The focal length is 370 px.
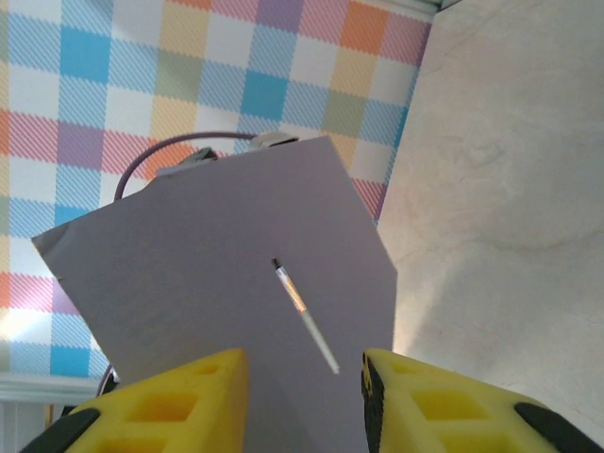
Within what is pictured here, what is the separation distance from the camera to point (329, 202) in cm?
25.6

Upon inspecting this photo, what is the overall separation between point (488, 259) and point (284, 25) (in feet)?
1.92

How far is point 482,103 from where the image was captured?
52.5cm

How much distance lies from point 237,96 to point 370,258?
1.960 ft

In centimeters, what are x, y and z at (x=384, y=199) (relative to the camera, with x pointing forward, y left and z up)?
(87.6, -20.5, 6.7)

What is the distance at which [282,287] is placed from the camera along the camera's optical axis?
17.2 cm

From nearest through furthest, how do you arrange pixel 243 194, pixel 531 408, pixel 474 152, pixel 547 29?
pixel 531 408, pixel 243 194, pixel 547 29, pixel 474 152

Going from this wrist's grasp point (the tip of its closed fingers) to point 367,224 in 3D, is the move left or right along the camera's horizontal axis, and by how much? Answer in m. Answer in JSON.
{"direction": "right", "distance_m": 0.055}

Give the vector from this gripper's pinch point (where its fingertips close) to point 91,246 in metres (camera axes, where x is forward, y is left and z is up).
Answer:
(0.018, 0.063, 0.029)

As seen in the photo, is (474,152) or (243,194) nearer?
(243,194)

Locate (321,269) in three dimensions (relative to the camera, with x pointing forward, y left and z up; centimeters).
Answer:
(21.2, -1.4, -2.4)

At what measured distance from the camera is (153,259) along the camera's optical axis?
12.2 centimetres

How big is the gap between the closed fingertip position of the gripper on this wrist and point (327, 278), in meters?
0.12

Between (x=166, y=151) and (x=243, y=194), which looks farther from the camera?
(x=166, y=151)

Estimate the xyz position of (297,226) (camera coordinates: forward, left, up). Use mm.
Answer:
(208, 0, 1)

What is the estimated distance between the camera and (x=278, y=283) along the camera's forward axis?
0.563 ft

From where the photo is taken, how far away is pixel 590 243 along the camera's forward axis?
13.35 inches

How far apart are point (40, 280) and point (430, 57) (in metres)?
0.95

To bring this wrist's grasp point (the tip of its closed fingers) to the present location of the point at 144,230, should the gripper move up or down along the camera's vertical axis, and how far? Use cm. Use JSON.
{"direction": "up", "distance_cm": 3.4}

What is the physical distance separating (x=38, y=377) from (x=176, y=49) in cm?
82.6

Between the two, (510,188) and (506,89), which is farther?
(506,89)

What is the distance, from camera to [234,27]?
725mm

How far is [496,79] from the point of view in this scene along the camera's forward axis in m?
0.50

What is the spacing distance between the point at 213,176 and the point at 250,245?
0.03m

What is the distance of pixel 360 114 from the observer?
81.0 centimetres

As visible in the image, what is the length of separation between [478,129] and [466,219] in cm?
13.0

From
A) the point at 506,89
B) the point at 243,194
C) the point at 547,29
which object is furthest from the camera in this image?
the point at 506,89
